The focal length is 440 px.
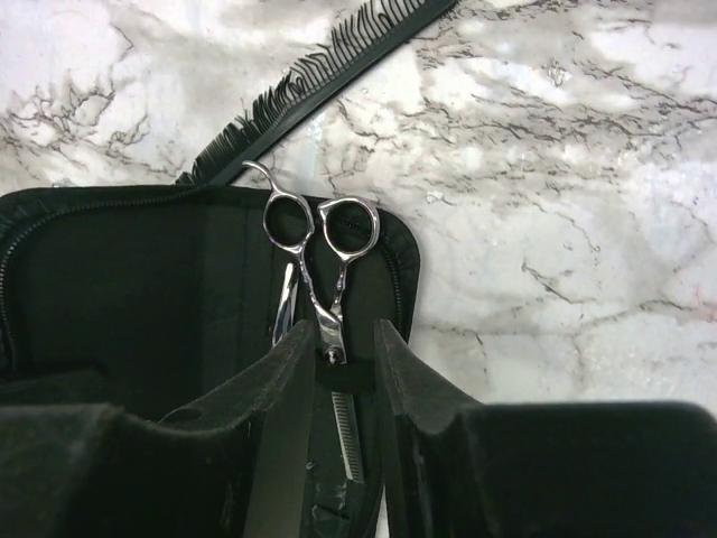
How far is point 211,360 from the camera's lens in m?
0.229

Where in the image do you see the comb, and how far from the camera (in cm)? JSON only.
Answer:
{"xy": [314, 73], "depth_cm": 20.1}

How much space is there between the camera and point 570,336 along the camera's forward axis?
7.55 inches

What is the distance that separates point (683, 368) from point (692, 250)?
0.050m

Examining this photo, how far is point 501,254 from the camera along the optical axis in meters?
0.194

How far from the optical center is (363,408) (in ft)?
0.718

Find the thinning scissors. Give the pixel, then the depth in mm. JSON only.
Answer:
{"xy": [332, 323], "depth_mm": 211}

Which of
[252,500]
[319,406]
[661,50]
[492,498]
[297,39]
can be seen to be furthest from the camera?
[319,406]

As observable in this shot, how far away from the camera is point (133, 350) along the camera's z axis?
0.210 m

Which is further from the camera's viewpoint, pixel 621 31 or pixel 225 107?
pixel 225 107

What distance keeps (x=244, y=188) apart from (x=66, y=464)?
197 mm

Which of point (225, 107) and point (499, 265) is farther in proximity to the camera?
point (225, 107)

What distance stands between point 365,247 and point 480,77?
0.086m

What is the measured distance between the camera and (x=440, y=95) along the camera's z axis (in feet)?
0.619

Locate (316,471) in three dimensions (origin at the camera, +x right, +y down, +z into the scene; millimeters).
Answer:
(-24, 106, 233)

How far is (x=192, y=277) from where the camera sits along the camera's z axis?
0.209 meters

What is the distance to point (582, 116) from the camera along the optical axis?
6.90 inches

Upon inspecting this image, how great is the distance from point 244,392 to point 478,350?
143 millimetres

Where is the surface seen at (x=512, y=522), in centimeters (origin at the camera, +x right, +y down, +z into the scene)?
(1.0, 1.7, 2.9)
